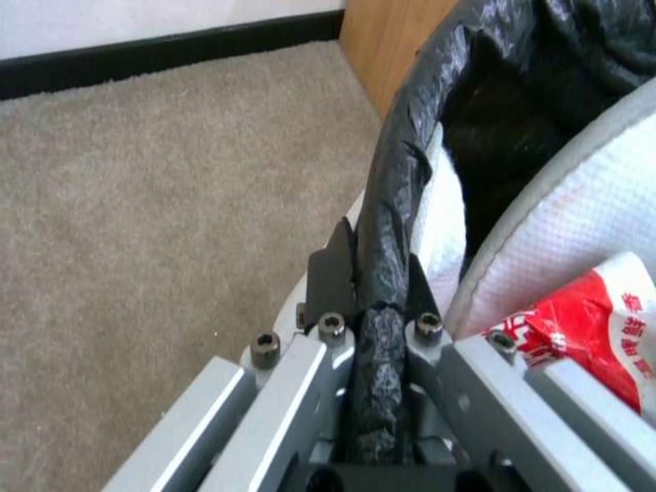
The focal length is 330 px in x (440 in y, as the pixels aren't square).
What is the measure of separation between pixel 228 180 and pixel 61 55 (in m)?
0.292

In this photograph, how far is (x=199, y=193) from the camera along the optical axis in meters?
0.549

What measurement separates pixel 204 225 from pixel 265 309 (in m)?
0.142

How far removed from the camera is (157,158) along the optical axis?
0.554 m

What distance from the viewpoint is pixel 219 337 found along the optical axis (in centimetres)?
47.3

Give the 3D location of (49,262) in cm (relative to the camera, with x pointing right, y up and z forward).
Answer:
(-38.1, -1.9, 45.3)

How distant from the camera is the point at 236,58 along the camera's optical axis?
0.684 m

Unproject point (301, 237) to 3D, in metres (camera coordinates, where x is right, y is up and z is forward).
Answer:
(-0.045, 0.009, 0.566)

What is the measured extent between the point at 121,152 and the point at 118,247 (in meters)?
0.134

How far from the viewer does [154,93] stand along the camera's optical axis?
1.975ft

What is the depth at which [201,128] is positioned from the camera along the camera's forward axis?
0.599 meters

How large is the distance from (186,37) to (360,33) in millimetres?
348

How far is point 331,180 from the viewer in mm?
627

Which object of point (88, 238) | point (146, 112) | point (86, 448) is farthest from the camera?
point (146, 112)

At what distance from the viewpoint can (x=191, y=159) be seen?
570mm

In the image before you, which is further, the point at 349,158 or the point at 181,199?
the point at 349,158

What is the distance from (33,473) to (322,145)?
1.785 feet

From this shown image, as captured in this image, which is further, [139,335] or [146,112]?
[146,112]

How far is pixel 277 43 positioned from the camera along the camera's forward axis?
71.3 cm

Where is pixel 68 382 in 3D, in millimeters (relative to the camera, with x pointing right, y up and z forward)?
(-319, -128, 408)

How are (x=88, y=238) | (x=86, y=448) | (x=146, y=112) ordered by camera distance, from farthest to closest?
(x=146, y=112)
(x=88, y=238)
(x=86, y=448)

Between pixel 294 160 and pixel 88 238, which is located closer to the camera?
pixel 88 238

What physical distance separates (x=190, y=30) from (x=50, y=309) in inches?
16.15
